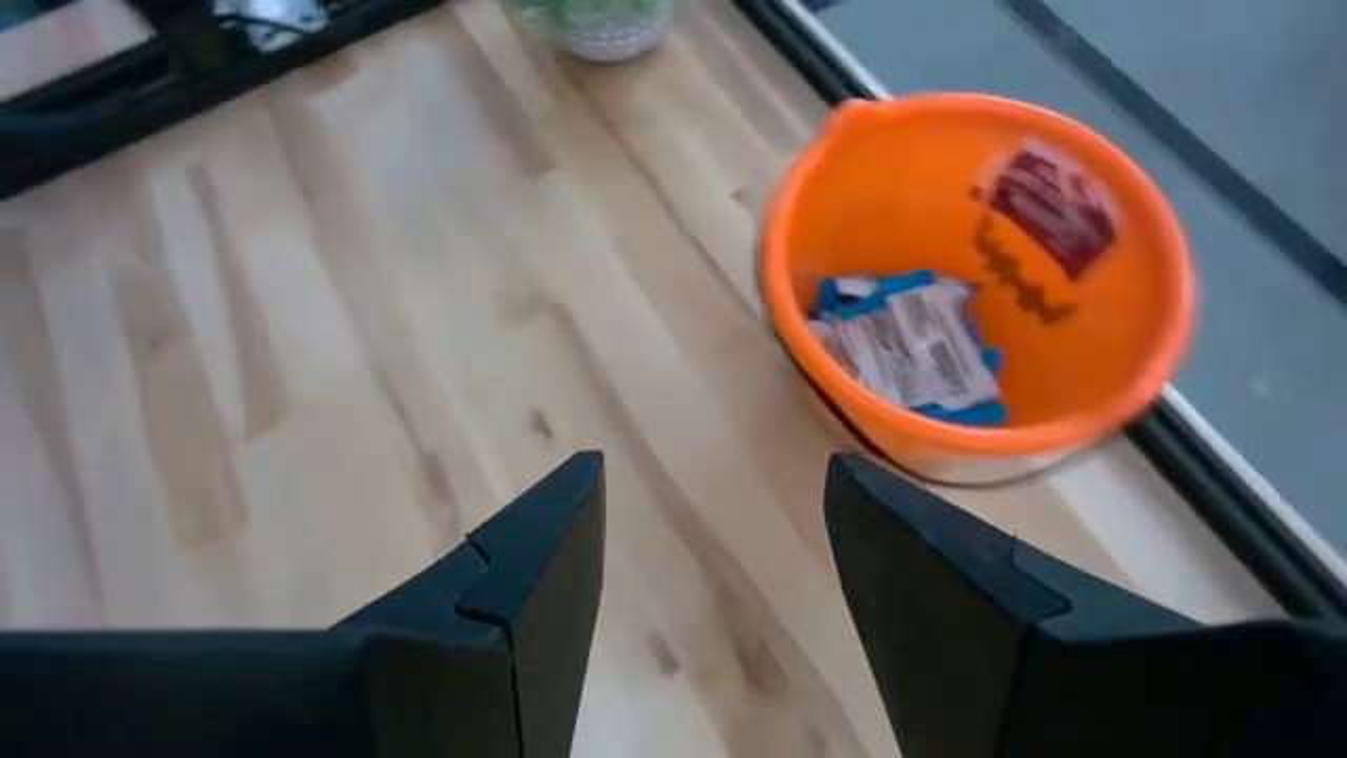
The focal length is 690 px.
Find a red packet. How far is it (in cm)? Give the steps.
Pixel: (1051, 201)
Opposite edges: (1006, 161), (1106, 248)
Size in pixels = sqrt((1106 - 1006)^2 + (248 - 161)^2) = 133 px
Physical size: about 6.0 cm
Depth = focal length * physical size / size in pixels = 690 * 6.0 / 133 = 31.1 cm
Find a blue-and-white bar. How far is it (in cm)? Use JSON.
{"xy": [906, 346], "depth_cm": 35.8}
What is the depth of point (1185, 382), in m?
1.245
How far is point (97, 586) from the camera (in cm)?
38.3
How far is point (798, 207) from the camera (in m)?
0.298
